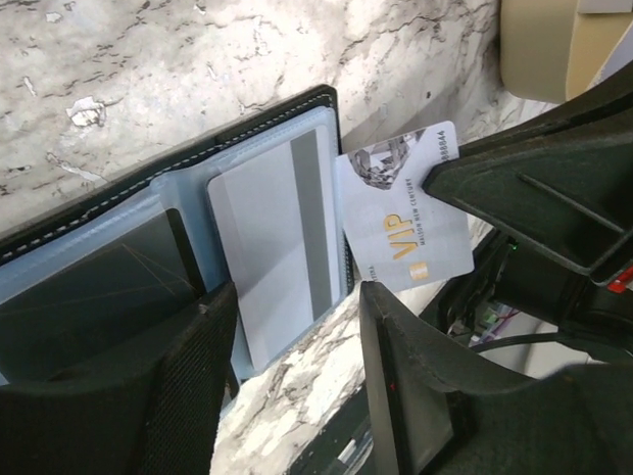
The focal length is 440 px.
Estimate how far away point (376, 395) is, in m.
0.112
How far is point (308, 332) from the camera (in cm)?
19.8
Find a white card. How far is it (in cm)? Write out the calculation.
Location: (406, 230)
Edges: (344, 220), (444, 202)
Size in the image = sqrt((444 - 344)**2 + (220 - 202)**2) = 102 px
Physical size ~ 4.3 cm
Distance from the camera = focal length * physical size / size in the image = 440 * 4.3 / 102 = 18.5 cm
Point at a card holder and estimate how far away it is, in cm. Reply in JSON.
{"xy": [76, 281], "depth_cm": 11.1}
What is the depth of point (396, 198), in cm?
18.6
